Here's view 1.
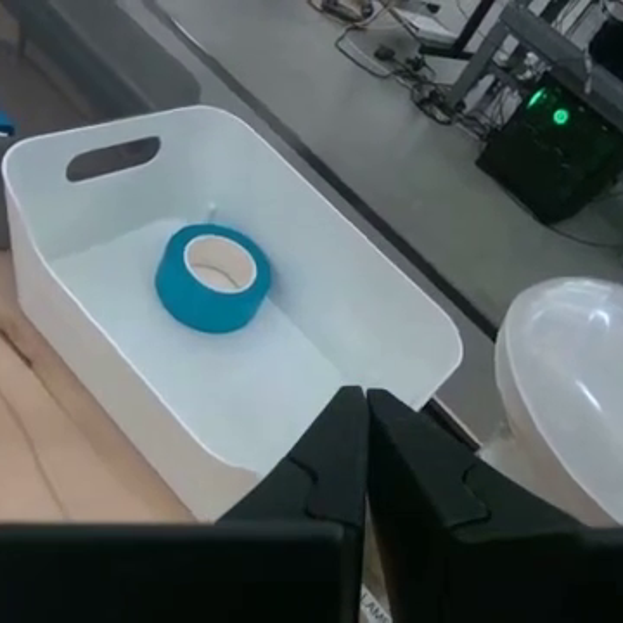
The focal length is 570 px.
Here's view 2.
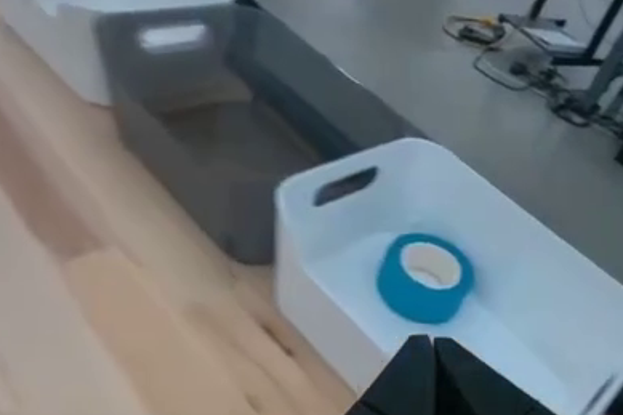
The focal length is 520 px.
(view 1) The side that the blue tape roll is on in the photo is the left.
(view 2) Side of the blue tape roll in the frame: right.
